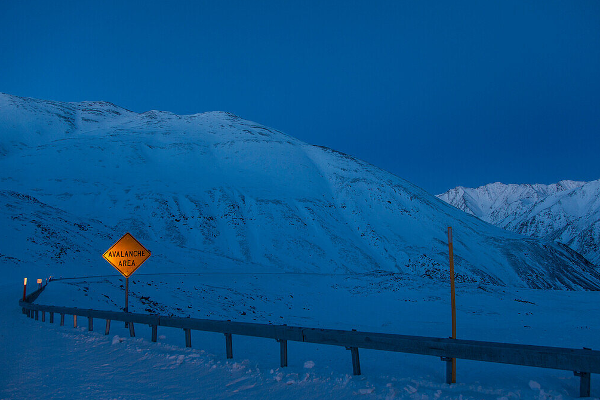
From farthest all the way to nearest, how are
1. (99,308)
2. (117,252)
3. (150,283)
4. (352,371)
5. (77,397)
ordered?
(150,283), (99,308), (117,252), (352,371), (77,397)

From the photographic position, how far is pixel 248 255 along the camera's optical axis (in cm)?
5946

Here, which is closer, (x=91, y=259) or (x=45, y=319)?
(x=45, y=319)

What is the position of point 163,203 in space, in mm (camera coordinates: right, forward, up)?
(-24523, 69654, -642)

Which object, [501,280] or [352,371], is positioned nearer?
[352,371]

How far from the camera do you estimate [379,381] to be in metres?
6.30

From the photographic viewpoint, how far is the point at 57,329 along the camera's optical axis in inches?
495

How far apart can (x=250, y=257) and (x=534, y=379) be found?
54.2 metres

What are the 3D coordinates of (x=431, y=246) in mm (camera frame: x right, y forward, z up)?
(23913, 69493, -8568)

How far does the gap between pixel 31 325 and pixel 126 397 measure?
35.2ft

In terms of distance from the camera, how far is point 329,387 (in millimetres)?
5984

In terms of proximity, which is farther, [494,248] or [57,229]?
[494,248]

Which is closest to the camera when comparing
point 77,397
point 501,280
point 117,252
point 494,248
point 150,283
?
point 77,397

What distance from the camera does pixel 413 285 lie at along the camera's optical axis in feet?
124

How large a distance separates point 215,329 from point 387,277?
34808mm

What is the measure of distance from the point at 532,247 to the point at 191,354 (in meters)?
85.2

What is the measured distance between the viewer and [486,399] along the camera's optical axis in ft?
16.7

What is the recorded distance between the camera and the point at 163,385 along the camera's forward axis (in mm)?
6397

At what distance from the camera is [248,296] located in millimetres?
30882

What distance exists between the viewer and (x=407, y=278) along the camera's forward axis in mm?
40750

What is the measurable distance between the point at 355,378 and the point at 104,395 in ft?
13.0

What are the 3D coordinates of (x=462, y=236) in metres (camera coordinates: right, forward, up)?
(33.35, 78.01, -7.56)

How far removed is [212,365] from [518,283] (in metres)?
68.6
